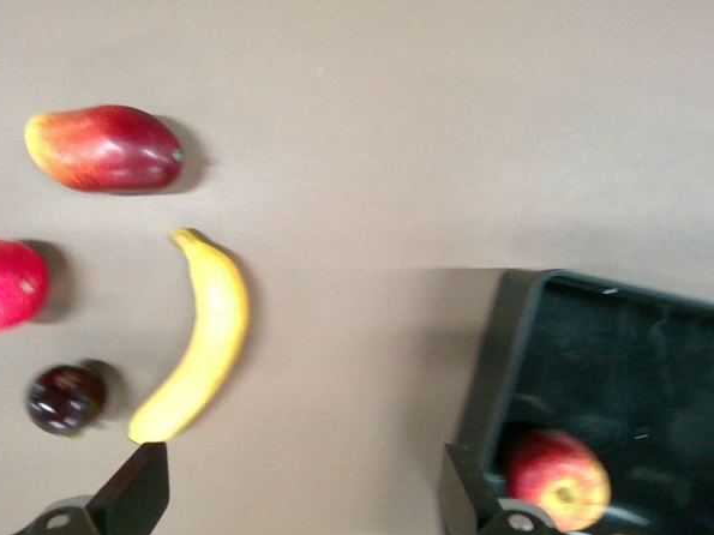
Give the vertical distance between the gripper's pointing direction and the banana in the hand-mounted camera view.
Up: 0.2 inches.

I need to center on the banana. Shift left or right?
Left.

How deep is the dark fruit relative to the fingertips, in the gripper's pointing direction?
8.1 inches.

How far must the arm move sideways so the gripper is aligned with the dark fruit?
Left: 8.2 inches.

